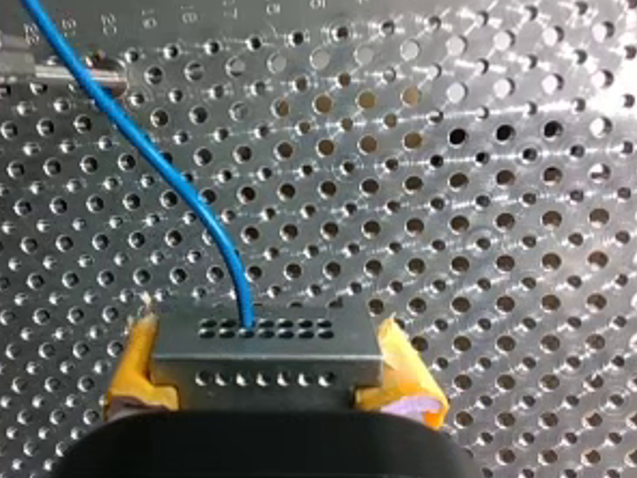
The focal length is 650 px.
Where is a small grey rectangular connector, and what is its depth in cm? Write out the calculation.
Location: (295, 362)
Endpoints: (153, 357), (379, 357)
Apparent span = 379 - 153 = 226 px
Actual span ~ 4.3 cm
Depth = focal length * actual span / apparent span = 650 * 4.3 / 226 = 12.4 cm
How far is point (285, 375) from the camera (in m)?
0.13
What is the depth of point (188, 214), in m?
0.33
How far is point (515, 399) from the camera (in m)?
0.32
